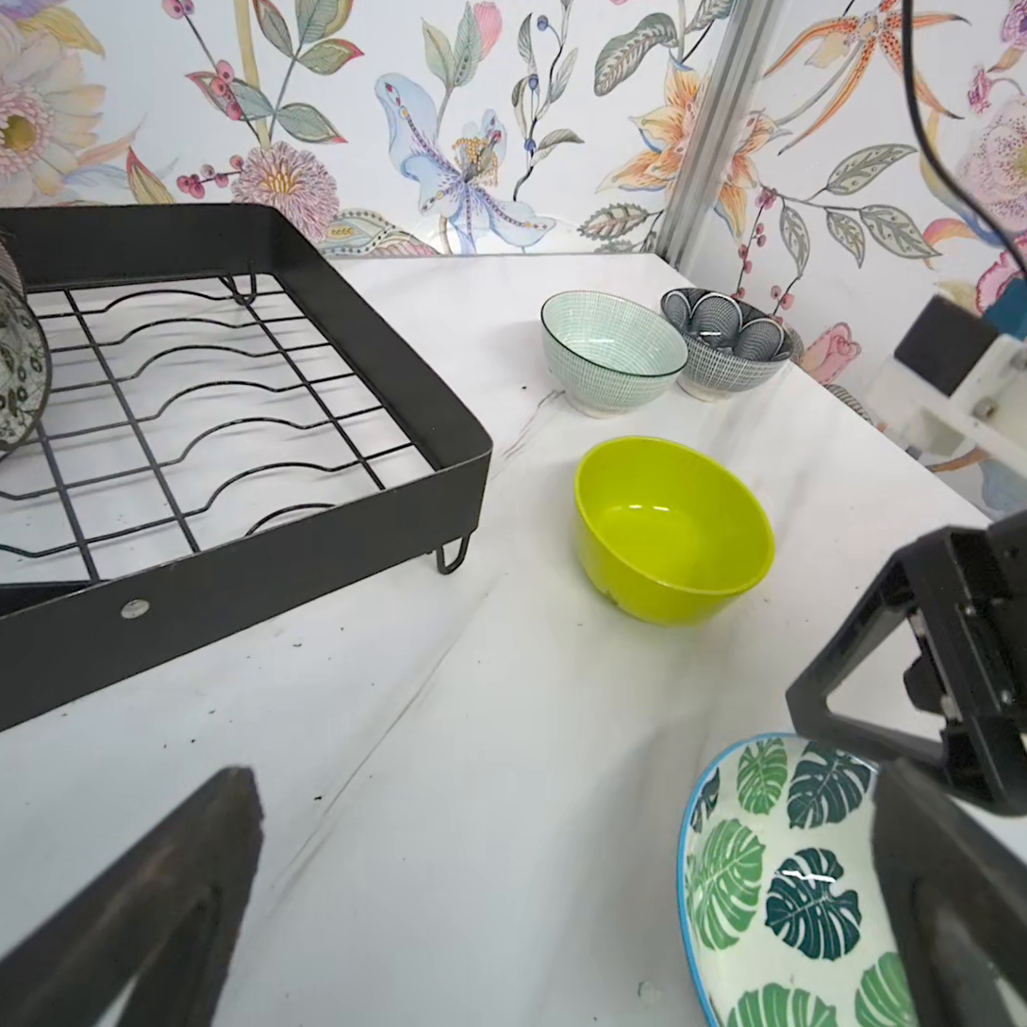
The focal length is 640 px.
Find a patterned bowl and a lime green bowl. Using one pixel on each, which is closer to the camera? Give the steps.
Patterned bowl: at (636, 345), depth ≈ 50.9 cm
Lime green bowl: at (673, 534), depth ≈ 39.0 cm
Depths: 39.0 < 50.9
Answer: lime green bowl
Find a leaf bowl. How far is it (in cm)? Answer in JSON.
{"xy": [780, 902], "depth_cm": 24.7}
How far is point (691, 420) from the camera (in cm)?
51.6
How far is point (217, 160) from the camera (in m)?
0.520
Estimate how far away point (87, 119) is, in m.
0.460
